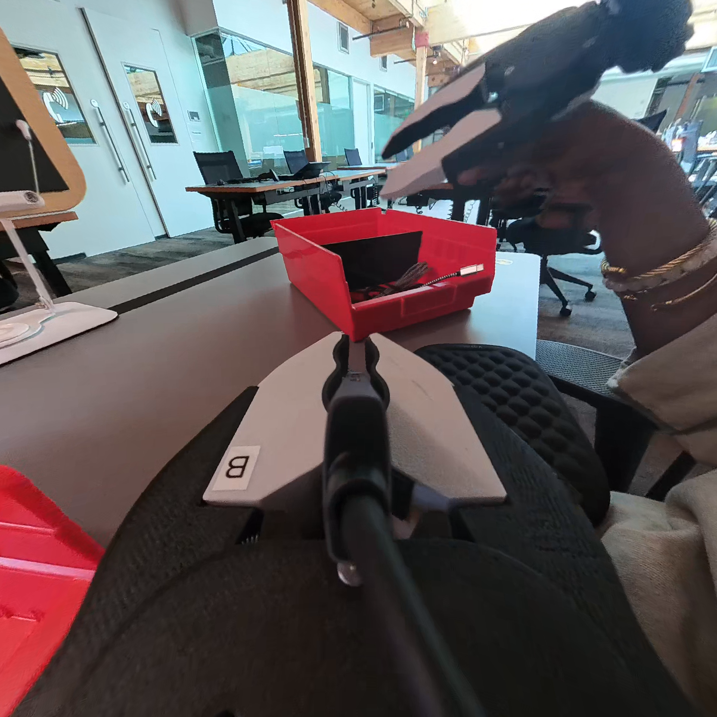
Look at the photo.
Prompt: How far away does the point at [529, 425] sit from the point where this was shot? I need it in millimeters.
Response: 211 millimeters

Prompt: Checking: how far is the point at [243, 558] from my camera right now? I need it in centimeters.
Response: 5.1 centimeters

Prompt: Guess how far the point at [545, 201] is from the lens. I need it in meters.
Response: 0.258 meters

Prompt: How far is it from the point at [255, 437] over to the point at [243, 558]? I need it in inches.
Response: 1.4 inches

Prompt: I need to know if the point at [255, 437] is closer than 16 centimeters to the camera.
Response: Yes

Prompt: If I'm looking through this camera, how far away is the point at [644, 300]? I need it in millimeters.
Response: 250 millimeters

